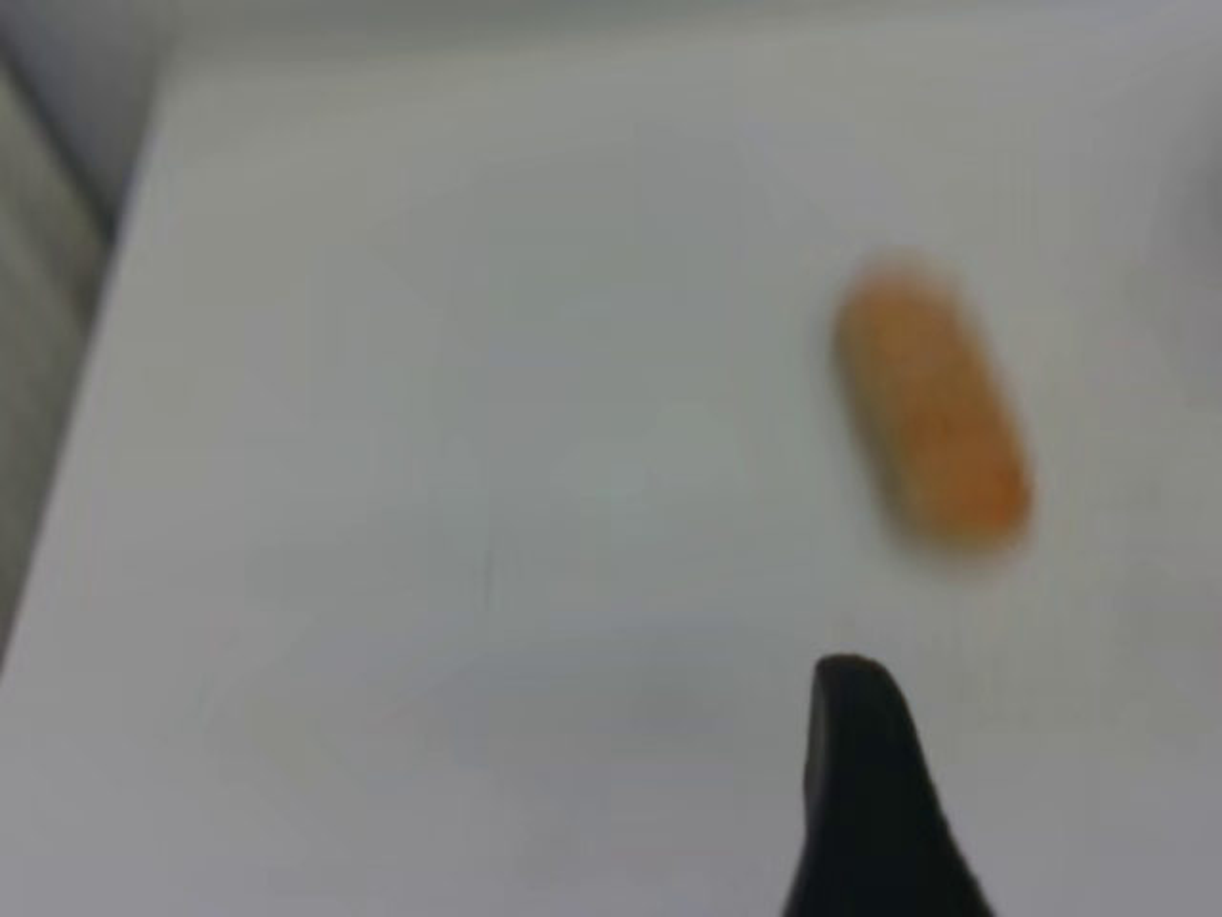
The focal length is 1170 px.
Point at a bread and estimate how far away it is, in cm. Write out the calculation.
Location: (927, 396)
Opposite edges: (865, 431), (993, 381)
Size in pixels = sqrt((993 - 865)^2 + (431 - 381)^2) = 137 px
Actual size: about 6.1 cm
Depth = focal length * actual size / size in pixels = 1170 * 6.1 / 137 = 52.1 cm
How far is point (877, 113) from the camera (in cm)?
68.8
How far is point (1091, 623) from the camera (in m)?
0.501
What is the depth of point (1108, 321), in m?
0.593
